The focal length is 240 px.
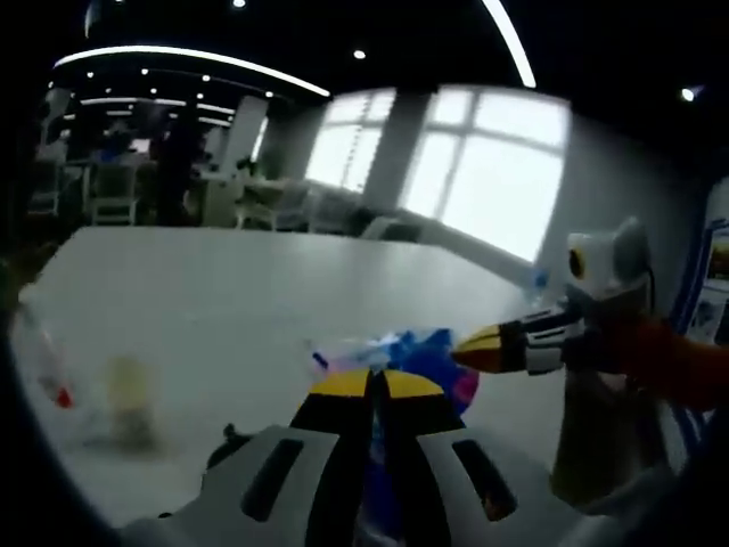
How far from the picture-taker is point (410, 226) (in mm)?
2697

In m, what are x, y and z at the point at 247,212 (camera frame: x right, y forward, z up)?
(-1.483, 2.505, 0.635)

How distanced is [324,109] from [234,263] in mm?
4492

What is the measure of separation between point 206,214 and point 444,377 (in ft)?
9.86

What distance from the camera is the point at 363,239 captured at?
137.6cm

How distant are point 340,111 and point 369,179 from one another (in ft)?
5.59

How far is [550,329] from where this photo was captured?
155mm

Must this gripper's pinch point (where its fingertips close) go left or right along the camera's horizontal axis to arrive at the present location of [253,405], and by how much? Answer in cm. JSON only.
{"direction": "left", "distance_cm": 15.3}

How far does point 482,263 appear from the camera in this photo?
2213mm

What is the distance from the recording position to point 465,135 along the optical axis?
2.25 metres

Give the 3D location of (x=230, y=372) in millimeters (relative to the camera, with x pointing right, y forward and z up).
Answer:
(-206, 278, -150)

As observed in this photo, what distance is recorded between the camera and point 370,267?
3.044 feet

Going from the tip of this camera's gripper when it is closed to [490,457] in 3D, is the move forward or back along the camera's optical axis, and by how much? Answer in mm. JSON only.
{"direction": "back", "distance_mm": 80}

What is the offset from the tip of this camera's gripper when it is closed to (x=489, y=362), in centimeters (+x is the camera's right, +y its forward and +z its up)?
(9.5, 4.5, -2.7)

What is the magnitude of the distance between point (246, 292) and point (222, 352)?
204 mm

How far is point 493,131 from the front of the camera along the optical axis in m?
2.03

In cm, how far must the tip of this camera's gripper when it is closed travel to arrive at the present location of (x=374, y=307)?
50.0

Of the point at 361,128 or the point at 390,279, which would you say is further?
the point at 361,128

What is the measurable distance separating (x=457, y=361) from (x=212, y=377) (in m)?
0.31

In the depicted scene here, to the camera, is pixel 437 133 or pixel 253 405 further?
pixel 437 133

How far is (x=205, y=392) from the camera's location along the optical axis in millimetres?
225

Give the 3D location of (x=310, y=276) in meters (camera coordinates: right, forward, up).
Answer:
(-0.185, 0.679, -0.027)

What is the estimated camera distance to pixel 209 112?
136.97 inches

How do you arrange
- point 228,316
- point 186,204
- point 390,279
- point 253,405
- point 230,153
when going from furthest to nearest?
1. point 230,153
2. point 186,204
3. point 390,279
4. point 228,316
5. point 253,405

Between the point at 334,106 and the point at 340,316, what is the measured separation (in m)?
4.47

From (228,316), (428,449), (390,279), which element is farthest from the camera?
(390,279)

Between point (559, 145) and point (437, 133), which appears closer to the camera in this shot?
point (559, 145)
